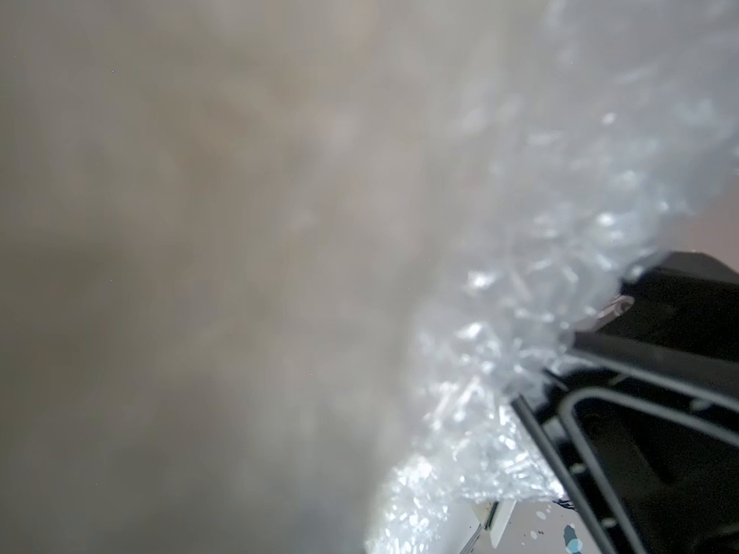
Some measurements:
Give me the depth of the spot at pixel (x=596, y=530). 0.086 meters
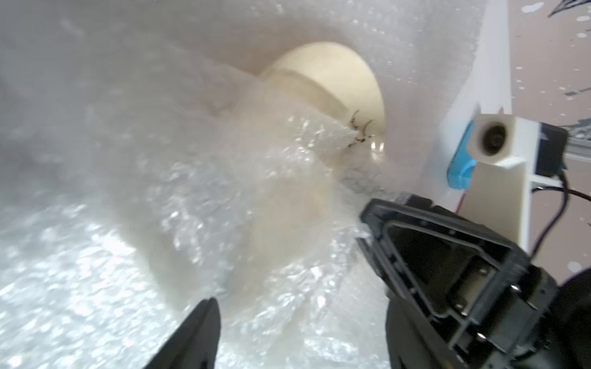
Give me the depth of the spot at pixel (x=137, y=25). 0.093 meters
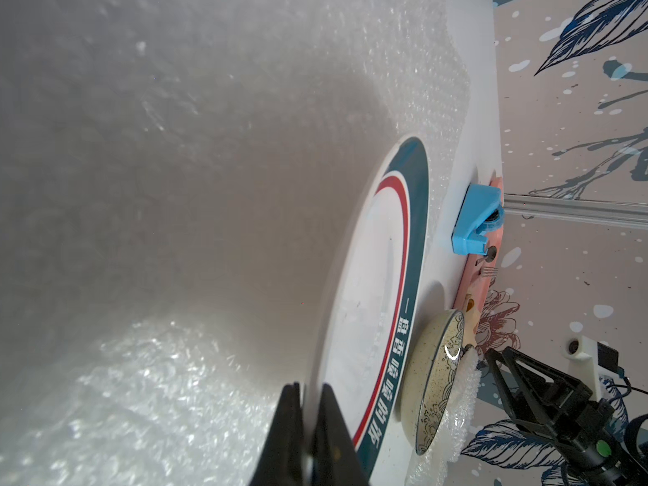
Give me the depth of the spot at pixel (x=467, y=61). 0.307 meters
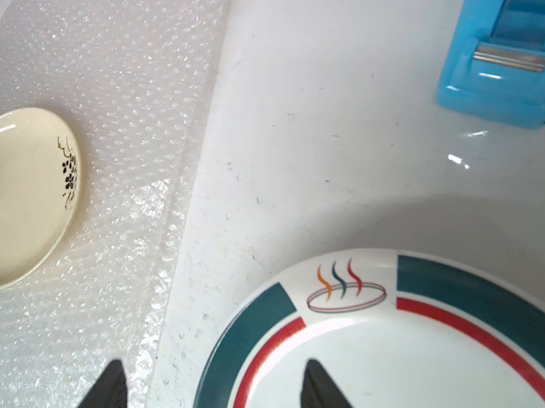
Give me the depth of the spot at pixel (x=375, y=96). 0.227 meters
